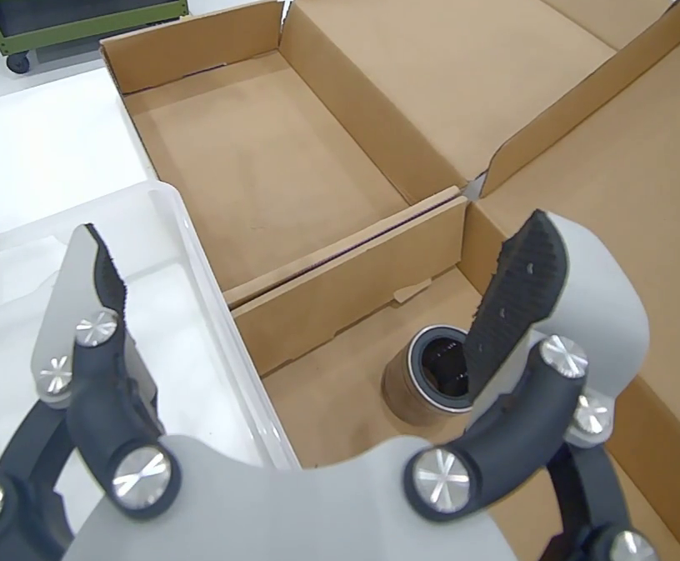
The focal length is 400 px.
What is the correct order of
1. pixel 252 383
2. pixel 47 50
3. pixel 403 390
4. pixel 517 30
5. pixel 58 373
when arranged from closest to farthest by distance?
pixel 58 373, pixel 252 383, pixel 403 390, pixel 517 30, pixel 47 50

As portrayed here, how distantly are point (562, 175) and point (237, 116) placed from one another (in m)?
0.313

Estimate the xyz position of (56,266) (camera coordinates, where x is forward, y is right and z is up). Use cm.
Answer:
(26.5, -20.1, 0.8)

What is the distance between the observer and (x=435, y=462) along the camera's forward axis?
6.4 cm

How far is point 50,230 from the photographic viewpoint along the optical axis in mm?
235

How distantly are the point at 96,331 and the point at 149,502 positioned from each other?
1.62 inches

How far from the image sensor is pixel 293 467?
0.655 feet

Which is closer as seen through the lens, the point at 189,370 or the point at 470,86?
the point at 189,370

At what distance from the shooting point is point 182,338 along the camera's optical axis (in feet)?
1.016

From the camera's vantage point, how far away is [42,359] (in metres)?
0.082

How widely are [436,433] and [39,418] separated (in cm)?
26.7

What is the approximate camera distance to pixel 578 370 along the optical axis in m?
0.082

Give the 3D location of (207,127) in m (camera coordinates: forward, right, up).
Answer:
(0.389, -0.141, 0.160)

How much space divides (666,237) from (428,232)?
0.493ft

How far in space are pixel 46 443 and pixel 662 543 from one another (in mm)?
369

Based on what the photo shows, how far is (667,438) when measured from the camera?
0.259 meters

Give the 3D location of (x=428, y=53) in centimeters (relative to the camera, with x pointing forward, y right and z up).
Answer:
(35.9, 8.6, 21.9)

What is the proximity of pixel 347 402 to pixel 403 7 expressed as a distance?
38.6 centimetres

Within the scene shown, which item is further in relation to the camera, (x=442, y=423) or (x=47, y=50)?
(x=47, y=50)

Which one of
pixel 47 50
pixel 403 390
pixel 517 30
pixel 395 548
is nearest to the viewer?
pixel 395 548

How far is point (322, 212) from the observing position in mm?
362

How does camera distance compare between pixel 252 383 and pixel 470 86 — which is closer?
pixel 252 383

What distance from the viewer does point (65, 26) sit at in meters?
1.083
